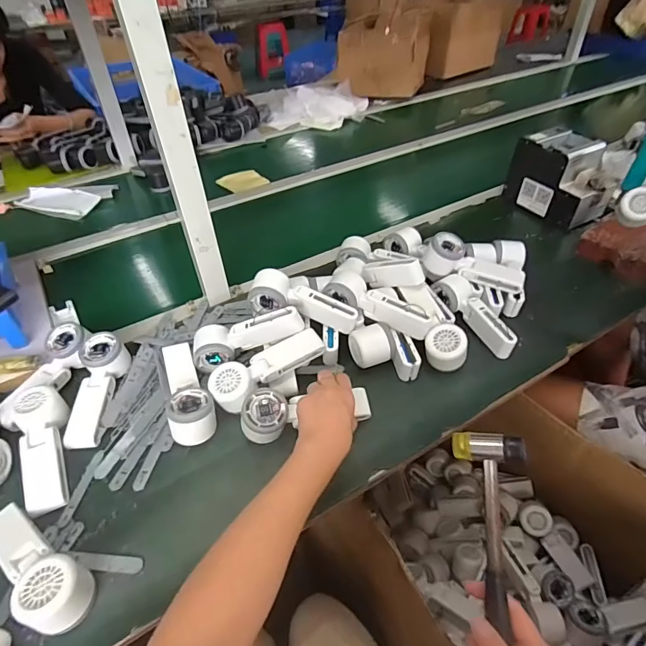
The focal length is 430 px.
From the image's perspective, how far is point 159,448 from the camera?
22.01 inches

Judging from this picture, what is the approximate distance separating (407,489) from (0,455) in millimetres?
813

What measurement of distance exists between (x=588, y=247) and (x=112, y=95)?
117.9 cm

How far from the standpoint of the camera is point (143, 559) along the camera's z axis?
46.5cm

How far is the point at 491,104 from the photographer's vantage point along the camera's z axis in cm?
153.2

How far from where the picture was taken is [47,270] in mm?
885

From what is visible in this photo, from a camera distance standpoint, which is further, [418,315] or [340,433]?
[418,315]

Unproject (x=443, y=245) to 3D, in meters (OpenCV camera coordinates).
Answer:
(0.203, -0.131, 0.721)

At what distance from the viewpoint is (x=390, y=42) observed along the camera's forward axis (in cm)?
145.3

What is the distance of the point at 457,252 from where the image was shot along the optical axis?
71.9 centimetres

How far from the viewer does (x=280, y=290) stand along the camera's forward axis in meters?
0.647

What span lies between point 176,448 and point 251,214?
7.448 ft

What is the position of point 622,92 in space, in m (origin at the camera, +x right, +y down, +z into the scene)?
(1.449, -1.116, 2.076)

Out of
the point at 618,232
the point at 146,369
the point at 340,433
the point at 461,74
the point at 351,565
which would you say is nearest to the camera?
the point at 340,433

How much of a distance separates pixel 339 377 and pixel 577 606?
24.96 inches

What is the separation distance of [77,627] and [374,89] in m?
1.679

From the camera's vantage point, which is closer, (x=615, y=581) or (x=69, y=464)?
(x=69, y=464)

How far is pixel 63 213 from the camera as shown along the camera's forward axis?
103.2 cm

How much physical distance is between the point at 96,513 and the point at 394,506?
681 mm

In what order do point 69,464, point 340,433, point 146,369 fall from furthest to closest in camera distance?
point 146,369 → point 69,464 → point 340,433

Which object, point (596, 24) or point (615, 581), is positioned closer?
point (615, 581)

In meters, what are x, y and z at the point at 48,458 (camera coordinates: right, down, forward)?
(-0.342, 0.169, 0.531)

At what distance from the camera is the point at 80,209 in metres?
1.032
